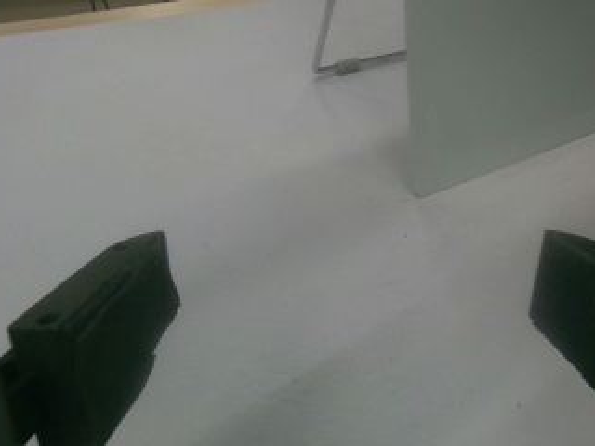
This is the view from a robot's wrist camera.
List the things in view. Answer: Black gripper fingers, pale grey-green panel, bent metal wire, white surface
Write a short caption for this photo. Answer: Open gripper above a white surface
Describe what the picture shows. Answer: Two dark gripper fingers are held open over a mostly bare white surface, with a flat pale grey-green panel and a bent metal wire near the top.
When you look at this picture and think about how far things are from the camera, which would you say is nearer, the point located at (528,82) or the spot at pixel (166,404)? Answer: The spot at pixel (166,404)
